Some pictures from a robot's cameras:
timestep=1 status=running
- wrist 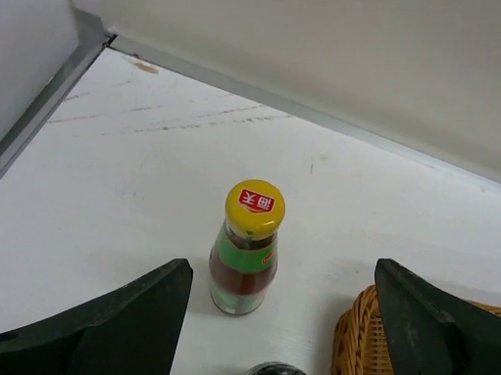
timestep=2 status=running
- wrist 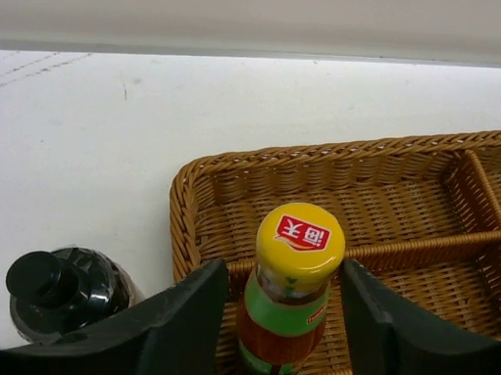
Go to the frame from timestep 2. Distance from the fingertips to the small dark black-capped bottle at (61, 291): 12 cm.
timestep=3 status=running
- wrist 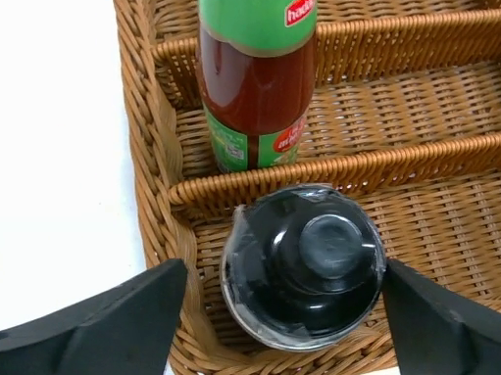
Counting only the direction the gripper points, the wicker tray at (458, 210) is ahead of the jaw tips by 9 cm.
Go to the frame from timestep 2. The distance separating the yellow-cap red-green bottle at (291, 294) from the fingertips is 1 cm.
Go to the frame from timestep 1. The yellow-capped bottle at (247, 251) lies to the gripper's left.
